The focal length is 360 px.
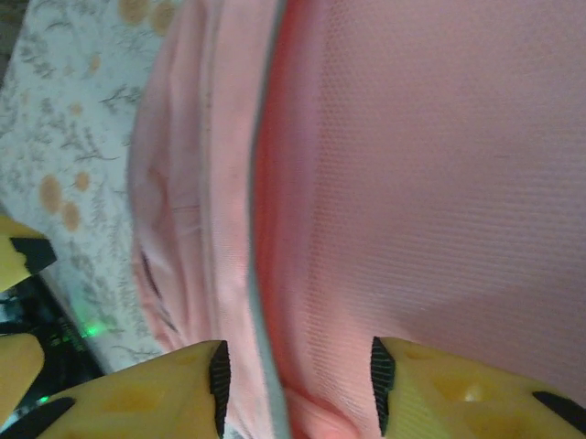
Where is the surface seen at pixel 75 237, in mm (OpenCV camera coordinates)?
(-212, 17, 340)

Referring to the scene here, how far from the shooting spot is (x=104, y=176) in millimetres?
316

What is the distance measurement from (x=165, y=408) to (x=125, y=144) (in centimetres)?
28.5

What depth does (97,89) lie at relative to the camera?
315 millimetres

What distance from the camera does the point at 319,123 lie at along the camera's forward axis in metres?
0.114

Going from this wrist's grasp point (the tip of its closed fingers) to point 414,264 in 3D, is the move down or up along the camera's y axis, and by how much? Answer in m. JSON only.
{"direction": "up", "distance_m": 0.023}

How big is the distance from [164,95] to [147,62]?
140mm

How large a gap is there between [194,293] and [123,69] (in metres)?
0.225

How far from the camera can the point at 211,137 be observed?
14.3 cm

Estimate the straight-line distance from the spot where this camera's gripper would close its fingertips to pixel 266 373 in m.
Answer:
0.039

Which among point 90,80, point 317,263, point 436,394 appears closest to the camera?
point 436,394

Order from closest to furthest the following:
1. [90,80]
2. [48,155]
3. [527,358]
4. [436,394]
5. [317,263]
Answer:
1. [436,394]
2. [527,358]
3. [317,263]
4. [90,80]
5. [48,155]

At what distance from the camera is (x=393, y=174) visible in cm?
10.0

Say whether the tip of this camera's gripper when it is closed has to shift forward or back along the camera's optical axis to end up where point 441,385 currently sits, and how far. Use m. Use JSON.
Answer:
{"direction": "back", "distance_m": 0.023}

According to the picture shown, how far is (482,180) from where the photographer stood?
8.8cm

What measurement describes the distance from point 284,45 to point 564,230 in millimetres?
97

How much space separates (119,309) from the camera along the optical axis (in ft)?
1.032

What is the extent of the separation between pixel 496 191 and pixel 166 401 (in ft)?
0.281

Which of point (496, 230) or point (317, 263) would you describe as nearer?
point (496, 230)

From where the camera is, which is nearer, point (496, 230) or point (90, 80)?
point (496, 230)

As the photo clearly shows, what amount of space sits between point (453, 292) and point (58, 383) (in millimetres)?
378

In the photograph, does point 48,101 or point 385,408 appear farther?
point 48,101

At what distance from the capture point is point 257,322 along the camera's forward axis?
127 millimetres

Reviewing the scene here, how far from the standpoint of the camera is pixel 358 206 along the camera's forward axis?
0.348ft

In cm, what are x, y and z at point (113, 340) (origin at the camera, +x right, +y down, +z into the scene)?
(-16.4, 11.0, 32.0)

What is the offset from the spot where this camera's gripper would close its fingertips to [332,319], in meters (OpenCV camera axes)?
(0.010, -0.004, 0.019)

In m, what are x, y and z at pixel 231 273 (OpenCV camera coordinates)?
(-0.024, 0.021, 0.135)
